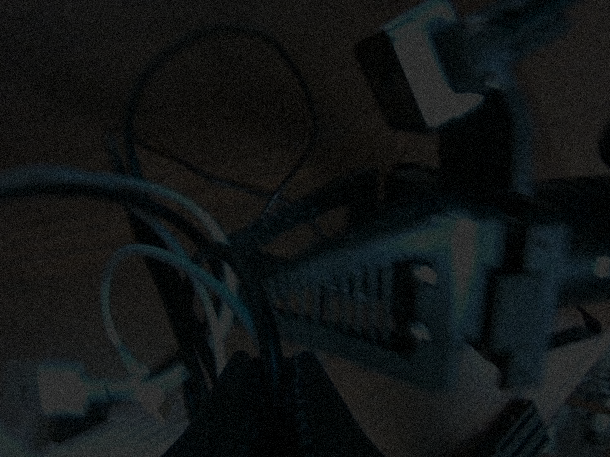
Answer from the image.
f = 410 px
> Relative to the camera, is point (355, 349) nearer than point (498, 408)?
yes
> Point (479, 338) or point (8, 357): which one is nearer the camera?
point (479, 338)
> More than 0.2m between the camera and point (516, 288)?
no
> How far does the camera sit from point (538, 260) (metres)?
approx. 0.130m
